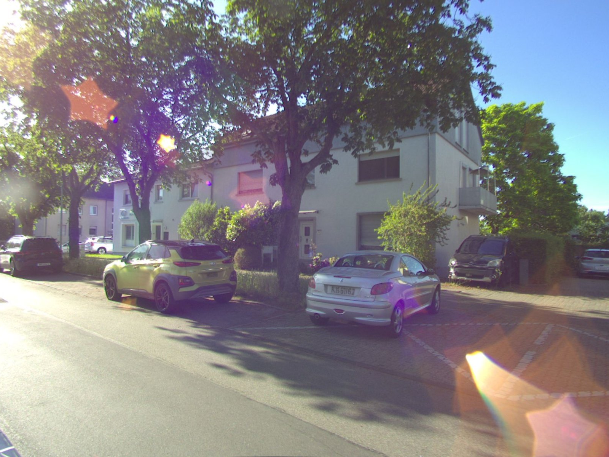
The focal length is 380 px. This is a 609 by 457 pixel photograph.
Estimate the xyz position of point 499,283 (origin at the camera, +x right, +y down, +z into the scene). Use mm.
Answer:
(6314, 1726, 12852)

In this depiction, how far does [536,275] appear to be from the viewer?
14.3 metres

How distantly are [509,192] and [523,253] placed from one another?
14.4m

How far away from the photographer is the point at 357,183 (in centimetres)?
1828

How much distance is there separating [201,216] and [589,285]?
17.9m

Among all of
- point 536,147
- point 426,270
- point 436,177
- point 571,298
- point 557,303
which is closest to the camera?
point 426,270

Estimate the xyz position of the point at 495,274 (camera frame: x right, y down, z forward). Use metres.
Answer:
(6.03, 1.42, 12.58)

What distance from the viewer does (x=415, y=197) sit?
54.5 feet

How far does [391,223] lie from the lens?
17511 millimetres

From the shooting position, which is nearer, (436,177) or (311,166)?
(311,166)

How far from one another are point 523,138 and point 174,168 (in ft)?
79.5

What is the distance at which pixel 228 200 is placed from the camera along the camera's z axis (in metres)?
23.3

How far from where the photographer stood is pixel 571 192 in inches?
1116

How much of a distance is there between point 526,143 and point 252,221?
2050 cm

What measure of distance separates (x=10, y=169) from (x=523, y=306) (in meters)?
27.2

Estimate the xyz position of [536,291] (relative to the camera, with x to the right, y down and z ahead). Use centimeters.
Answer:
(716, 191, 1236)

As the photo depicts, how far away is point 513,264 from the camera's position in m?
14.6

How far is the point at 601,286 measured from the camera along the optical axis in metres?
14.5

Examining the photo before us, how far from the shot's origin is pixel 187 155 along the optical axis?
15.9 meters

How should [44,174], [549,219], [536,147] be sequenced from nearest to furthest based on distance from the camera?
[44,174] → [536,147] → [549,219]

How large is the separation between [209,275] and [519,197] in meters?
25.1

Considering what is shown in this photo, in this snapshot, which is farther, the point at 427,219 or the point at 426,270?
the point at 427,219
